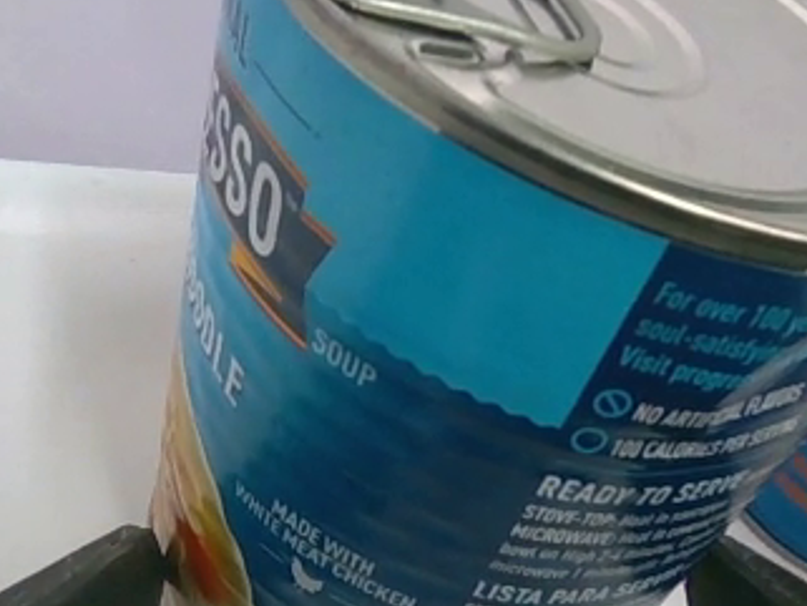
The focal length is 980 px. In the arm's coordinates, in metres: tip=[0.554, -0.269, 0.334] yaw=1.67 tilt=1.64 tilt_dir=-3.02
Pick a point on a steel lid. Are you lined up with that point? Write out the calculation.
Steel lid: pixel (592, 6)
Spot straight below the gripper: (413, 557)
Gap right in the picture ~ -0.008 m, after correcting for the viewing angle (in raw pixels, the point is right of the landing spot)
Gap up in the picture ~ 0.006 m
Picture right, in the arm's axes = (cos(yaw), sin(yaw)) = (cos(1.67), sin(1.67)) = (-0.099, 0.995)
Picture up, in the arm's axes = (-sin(yaw), cos(yaw)) = (-0.995, -0.099)
Move = gap right * picture right + gap up * picture up = -0.008 * (-0.099, 0.995) + 0.006 * (-0.995, -0.099) = (-0.005, -0.009) m
Target = tip + move = (0.554, -0.269) + (-0.005, -0.009) = (0.549, -0.278) m
Length of the move = sqrt((-0.005)**2 + (-0.009)**2) = 0.010 m
Lined up (within 0.02 m)? 0.010 < 0.02, so yes
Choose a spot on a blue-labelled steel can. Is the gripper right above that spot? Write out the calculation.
Blue-labelled steel can: pixel (592, 159)
Spot straight below the gripper: (413, 557)
Gap right in the picture ~ -0.012 m, after correcting for the viewing angle (in raw pixels, the point is right of the landing spot)
Gap up in the picture ~ -0.025 m, after correcting for the viewing angle (in raw pixels, the point is above the landing spot)
Picture right, in the arm's axes = (cos(yaw), sin(yaw)) = (cos(1.67), sin(1.67)) = (-0.099, 0.995)
Picture up, in the arm's axes = (-sin(yaw), cos(yaw)) = (-0.995, -0.099)
Move = gap right * picture right + gap up * picture up = -0.012 * (-0.099, 0.995) + (-0.025) * (-0.995, -0.099) = (0.026, -0.009) m
Target = tip + move = (0.554, -0.269) + (0.026, -0.009) = (0.580, -0.278) m
Length of the move = sqrt(0.026**2 + (-0.009)**2) = 0.028 m
Lined up (within 0.02 m)? 0.028 >= 0.02, so no
